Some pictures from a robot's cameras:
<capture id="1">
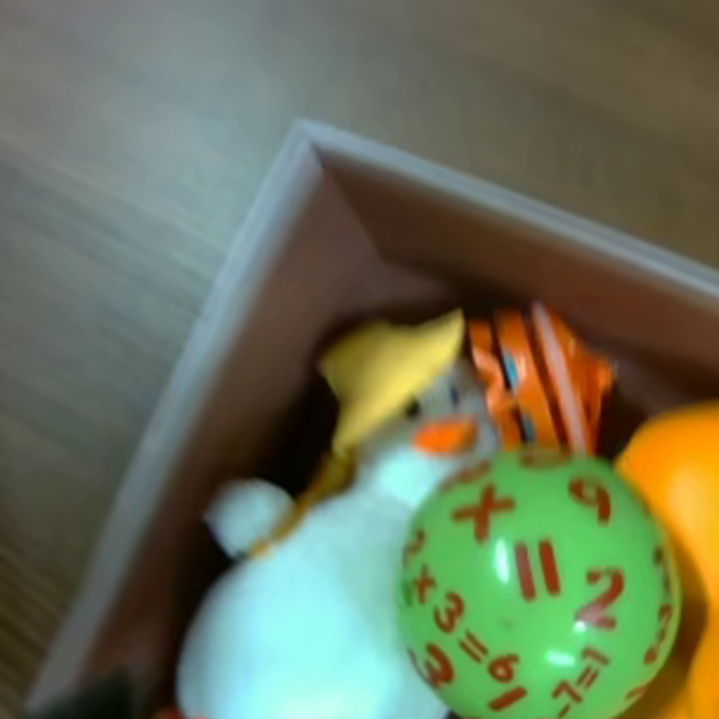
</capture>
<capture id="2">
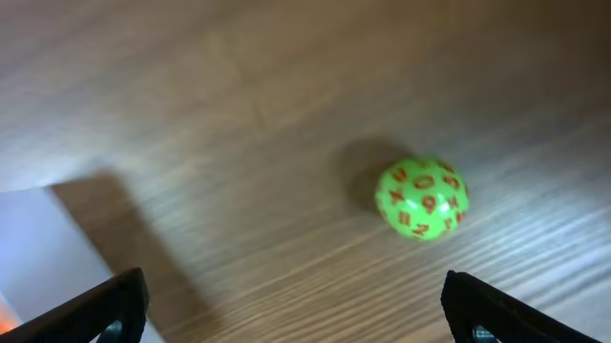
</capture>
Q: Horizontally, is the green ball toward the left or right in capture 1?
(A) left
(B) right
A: B
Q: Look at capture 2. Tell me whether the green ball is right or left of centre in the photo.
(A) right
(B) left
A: A
